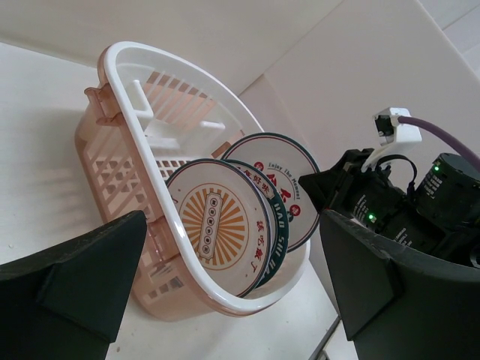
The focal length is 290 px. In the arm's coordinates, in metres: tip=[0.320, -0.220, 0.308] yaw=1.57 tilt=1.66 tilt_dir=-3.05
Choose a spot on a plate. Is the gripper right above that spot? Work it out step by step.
Plate: at (220, 206)
Spot straight below the gripper: (35, 352)
Gap right in the image ~ 0.110 m
Gap up in the image ~ 0.173 m
Image right, in the arm's axes = (cos(yaw), sin(yaw)) = (cos(1.57), sin(1.57)) = (0.001, 1.000)
Image up, in the arm's axes = (-sin(yaw), cos(yaw)) = (-1.000, 0.001)
Move = gap right * image right + gap up * image up = 0.110 * (0.001, 1.000) + 0.173 * (-1.000, 0.001) = (-0.173, 0.110) m
Target = tip + move = (0.320, -0.220) + (-0.173, 0.110) = (0.147, -0.110) m
Length of the move = sqrt((-0.173)**2 + 0.110**2) = 0.205 m
Lined up (within 0.02 m)? 0.205 >= 0.02, so no
